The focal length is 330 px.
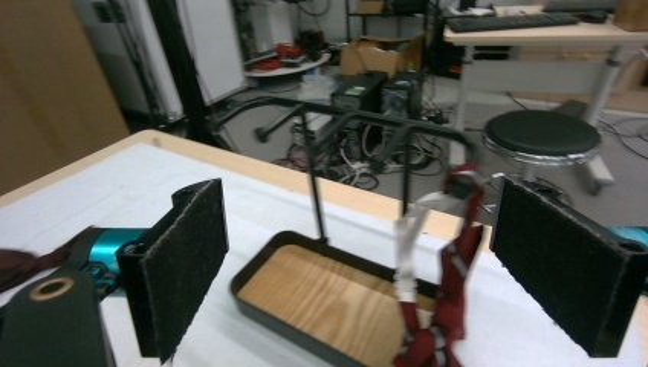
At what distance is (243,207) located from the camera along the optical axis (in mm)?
467

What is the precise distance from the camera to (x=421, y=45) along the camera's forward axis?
249.9 cm

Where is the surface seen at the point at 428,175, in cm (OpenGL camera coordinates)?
(50.2, 3.6, -159.7)

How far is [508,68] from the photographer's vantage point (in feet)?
5.195

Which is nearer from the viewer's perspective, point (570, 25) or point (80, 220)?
point (80, 220)

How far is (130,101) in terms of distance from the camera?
86.97 inches

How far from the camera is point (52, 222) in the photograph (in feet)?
1.575

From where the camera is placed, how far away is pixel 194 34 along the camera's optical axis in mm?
2086

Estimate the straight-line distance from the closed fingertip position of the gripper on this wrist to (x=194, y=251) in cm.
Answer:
5.3

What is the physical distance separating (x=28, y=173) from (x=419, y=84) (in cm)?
198.0

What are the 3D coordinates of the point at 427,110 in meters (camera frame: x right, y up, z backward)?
(0.638, 0.445, -2.058)

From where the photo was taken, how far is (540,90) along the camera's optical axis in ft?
5.254

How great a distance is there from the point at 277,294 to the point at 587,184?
1.595 meters

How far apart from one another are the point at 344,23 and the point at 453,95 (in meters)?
1.348

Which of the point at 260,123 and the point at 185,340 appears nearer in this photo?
the point at 185,340

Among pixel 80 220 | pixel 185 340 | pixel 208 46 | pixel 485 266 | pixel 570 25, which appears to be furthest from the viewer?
pixel 208 46

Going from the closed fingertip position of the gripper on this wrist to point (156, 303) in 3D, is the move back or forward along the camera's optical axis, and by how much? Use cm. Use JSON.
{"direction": "back", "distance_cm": 5.1}

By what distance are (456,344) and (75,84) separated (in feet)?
6.626

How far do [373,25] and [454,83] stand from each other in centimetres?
100.8

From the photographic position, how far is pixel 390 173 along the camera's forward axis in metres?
1.621

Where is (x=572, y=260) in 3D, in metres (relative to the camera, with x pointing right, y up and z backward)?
(0.053, -0.017, -0.071)

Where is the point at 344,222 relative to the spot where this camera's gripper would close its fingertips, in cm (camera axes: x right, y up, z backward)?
(1.7, -4.4, -31.0)

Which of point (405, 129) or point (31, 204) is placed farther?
point (31, 204)

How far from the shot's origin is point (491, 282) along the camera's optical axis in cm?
33.0

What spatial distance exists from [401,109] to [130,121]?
1.720m

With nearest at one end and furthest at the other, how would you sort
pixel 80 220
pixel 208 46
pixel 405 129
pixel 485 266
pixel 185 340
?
1. pixel 405 129
2. pixel 185 340
3. pixel 485 266
4. pixel 80 220
5. pixel 208 46

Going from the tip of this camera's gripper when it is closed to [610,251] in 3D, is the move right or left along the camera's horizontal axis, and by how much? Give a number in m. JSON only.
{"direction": "right", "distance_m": 0.044}
